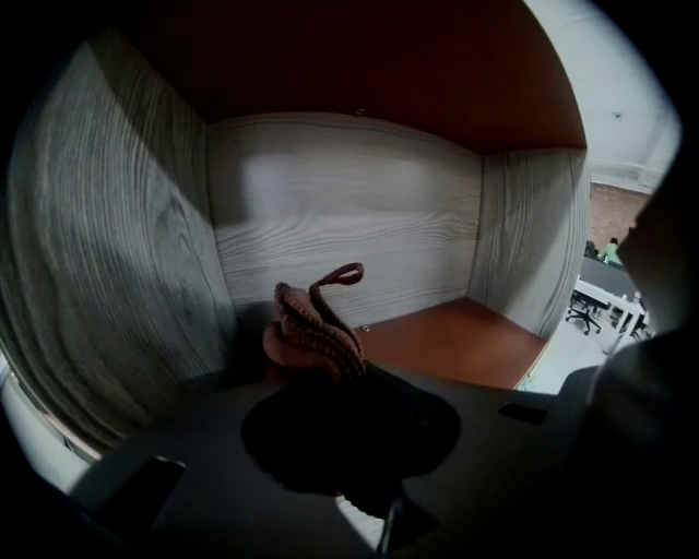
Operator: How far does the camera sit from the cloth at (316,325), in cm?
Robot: 9.2 cm
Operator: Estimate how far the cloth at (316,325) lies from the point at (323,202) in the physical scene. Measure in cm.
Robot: 9.7 cm
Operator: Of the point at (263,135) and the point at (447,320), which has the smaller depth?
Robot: the point at (263,135)
